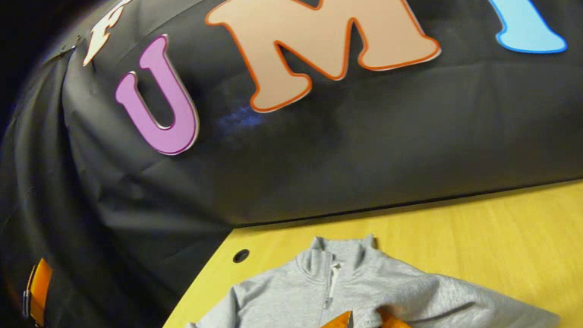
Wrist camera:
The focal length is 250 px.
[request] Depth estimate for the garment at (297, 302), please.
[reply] 14.5 inches
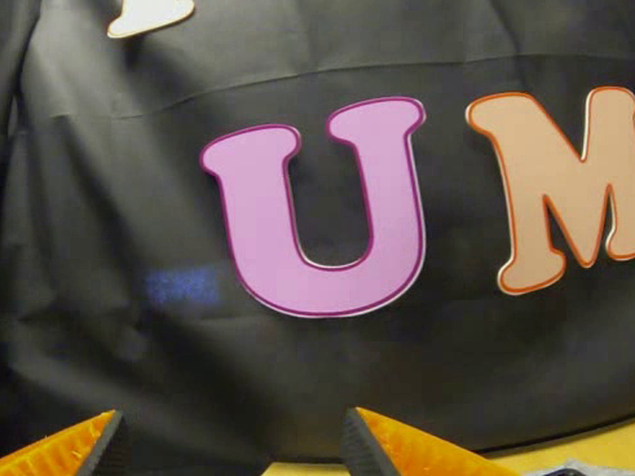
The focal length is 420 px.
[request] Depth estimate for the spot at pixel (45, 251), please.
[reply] 23.3 inches
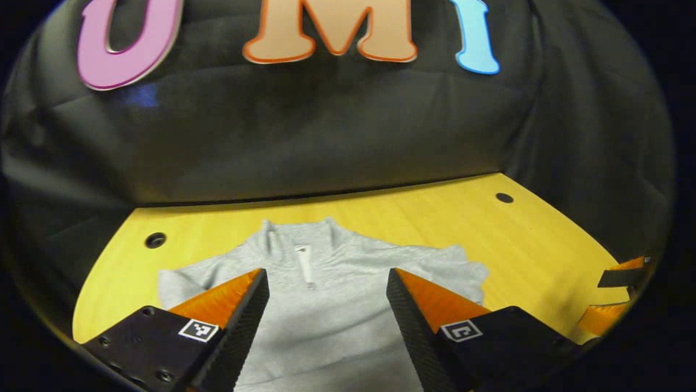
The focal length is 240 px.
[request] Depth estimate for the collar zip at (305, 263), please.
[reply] 13.6 inches
